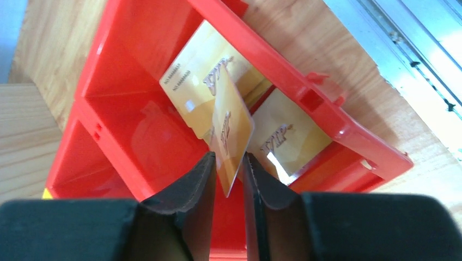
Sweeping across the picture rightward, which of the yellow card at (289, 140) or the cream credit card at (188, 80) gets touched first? The cream credit card.
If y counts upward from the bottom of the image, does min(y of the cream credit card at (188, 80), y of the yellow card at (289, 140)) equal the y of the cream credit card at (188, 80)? No.
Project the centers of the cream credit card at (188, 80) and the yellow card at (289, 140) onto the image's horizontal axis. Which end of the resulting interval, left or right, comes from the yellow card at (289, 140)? Right.
